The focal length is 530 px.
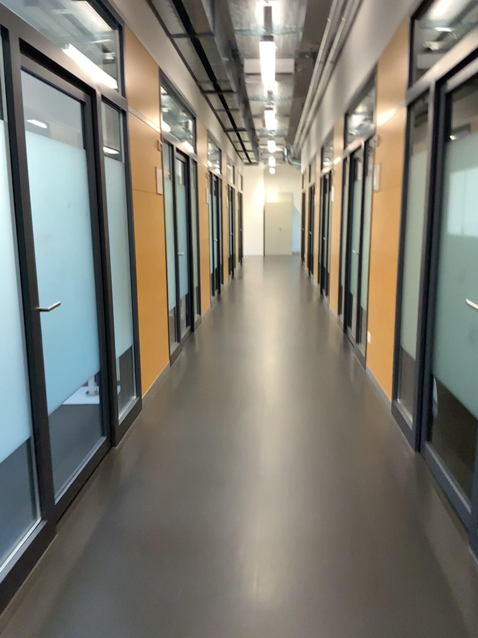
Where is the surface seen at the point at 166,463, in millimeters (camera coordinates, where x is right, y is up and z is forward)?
(-420, -839, 3051)

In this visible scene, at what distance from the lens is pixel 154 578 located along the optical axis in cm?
208

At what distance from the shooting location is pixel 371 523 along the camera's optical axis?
96.2 inches

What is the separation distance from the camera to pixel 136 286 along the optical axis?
12.4ft

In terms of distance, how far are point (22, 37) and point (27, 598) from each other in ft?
7.01

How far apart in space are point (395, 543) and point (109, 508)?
4.40 ft

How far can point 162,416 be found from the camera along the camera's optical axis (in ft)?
12.4

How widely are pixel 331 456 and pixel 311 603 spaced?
4.05 ft

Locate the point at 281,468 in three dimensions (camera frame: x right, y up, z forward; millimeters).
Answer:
(231, -846, 2975)

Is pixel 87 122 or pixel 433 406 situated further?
pixel 433 406

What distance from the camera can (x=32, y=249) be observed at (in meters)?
2.14

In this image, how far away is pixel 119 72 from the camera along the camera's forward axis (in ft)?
11.2

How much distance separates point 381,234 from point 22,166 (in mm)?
2817

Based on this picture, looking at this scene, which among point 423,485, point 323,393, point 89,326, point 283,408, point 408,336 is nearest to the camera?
point 423,485

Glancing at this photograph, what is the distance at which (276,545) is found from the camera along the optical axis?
7.48 feet

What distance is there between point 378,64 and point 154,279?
2483 millimetres

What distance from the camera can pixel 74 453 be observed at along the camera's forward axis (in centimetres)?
273

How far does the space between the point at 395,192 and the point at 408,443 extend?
1721mm

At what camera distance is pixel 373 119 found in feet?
14.3

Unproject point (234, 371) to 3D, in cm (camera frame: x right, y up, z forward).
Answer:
(-5, -49, 477)

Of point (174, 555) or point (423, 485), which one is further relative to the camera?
point (423, 485)

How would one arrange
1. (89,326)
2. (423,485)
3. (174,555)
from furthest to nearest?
(89,326)
(423,485)
(174,555)

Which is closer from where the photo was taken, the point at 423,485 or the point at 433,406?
the point at 423,485
